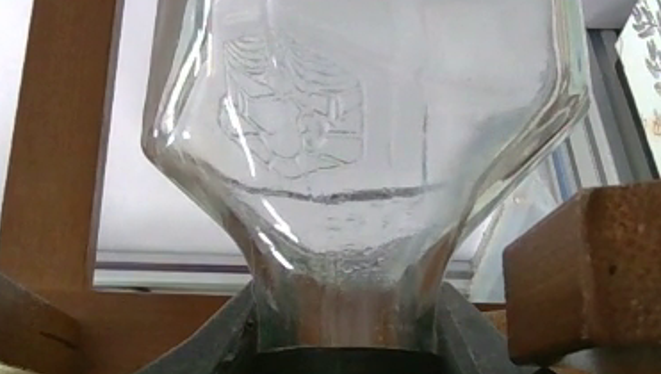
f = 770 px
Depth to the spot at pixel <182, 164>, please. I need it in inches.
Answer: About 4.5 in.
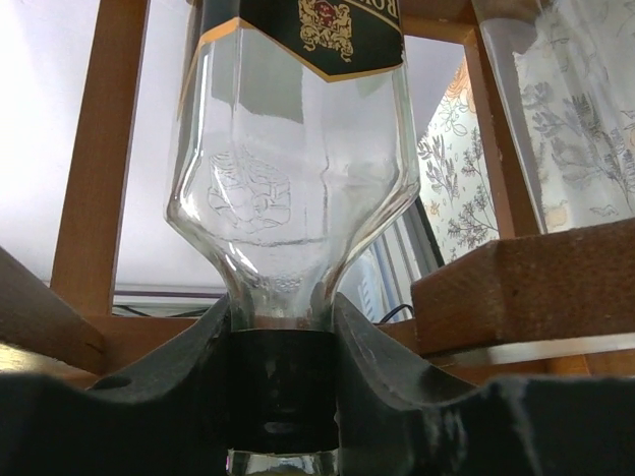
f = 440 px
Depth to the wine rack @ <90, 179>, please. I need it in inches.
Answer: About 6.9 in.
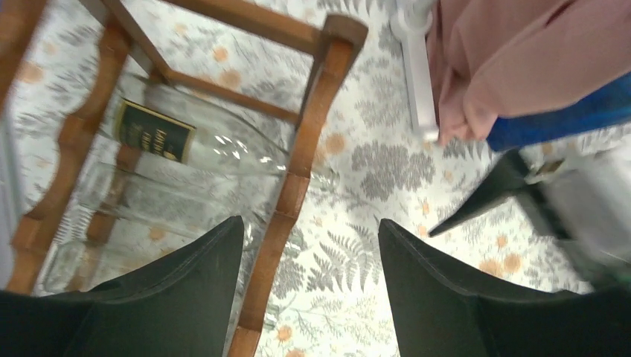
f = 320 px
Depth to the spot at pixel <515, 53>, please. I need it in inches.
Answer: About 13.0 in.
